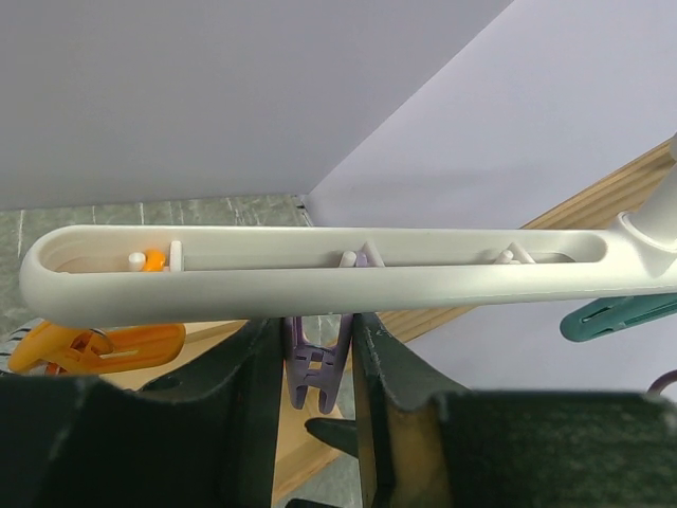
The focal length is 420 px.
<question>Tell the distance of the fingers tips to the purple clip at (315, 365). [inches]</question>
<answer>0.8 inches</answer>
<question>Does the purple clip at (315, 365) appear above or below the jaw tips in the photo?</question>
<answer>below</answer>
